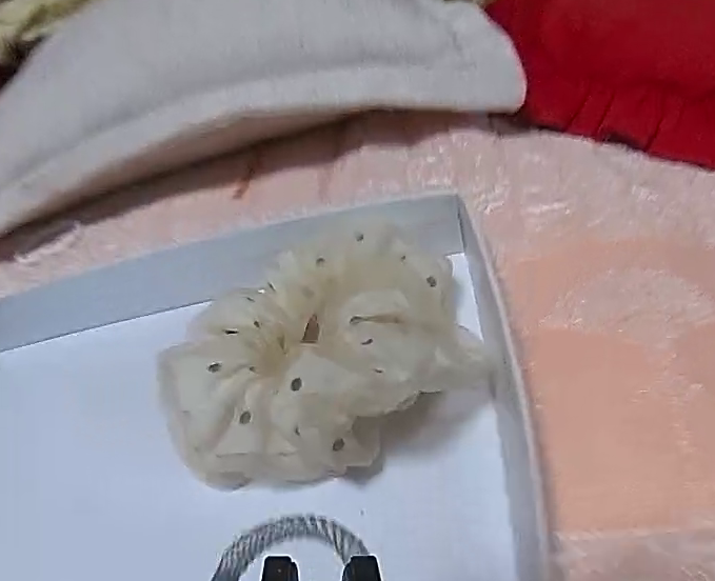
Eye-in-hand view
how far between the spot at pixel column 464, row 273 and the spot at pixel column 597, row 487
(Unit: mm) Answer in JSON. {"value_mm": 117}
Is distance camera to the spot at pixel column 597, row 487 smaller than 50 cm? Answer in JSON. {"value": true}
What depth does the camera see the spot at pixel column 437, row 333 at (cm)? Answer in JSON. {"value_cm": 21.4}
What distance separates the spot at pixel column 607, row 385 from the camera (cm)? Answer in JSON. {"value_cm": 22.1}
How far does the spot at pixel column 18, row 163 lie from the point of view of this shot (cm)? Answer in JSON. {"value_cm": 38.5}
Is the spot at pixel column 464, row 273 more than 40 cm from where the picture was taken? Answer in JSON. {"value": false}
